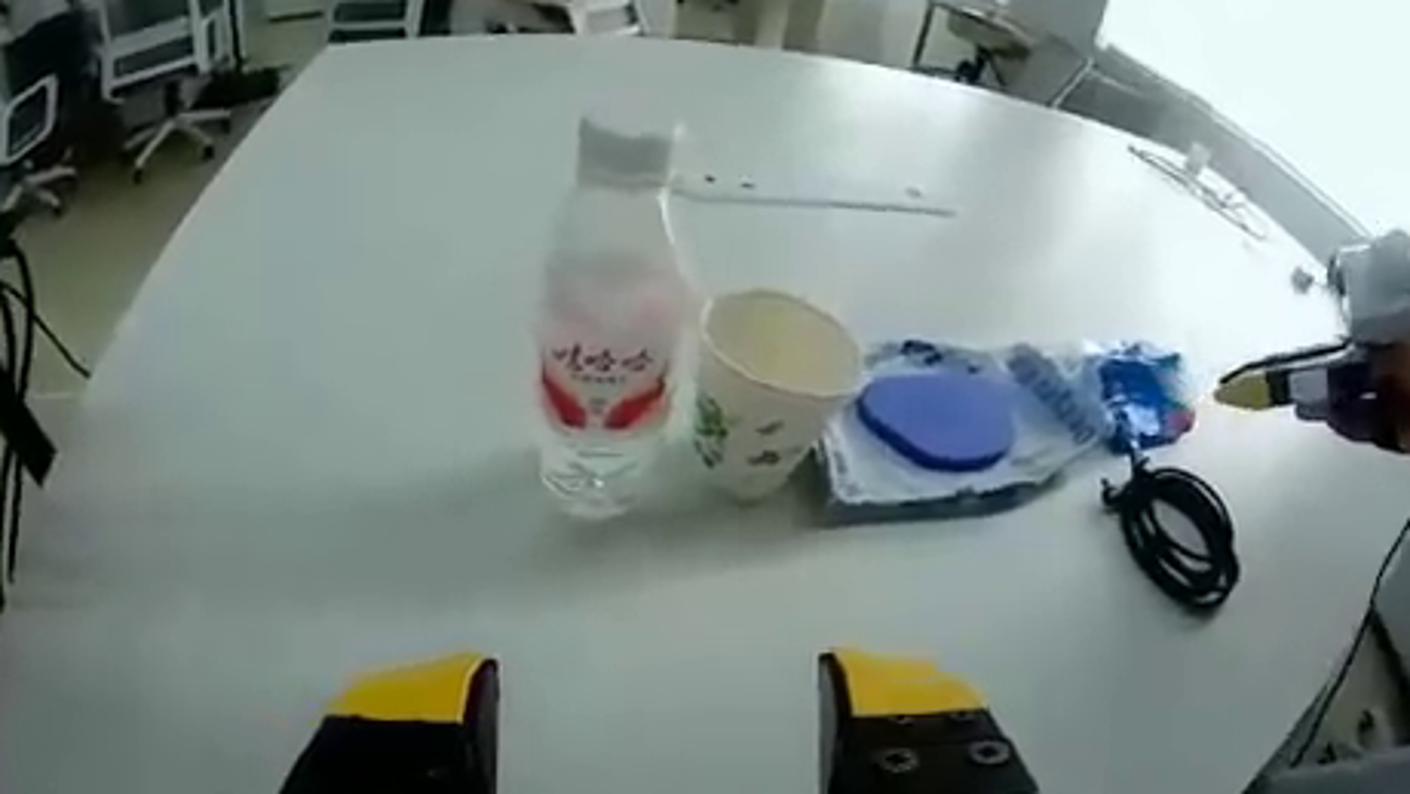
the cup physical width ... 6 centimetres
the cup max extent ... 9 centimetres
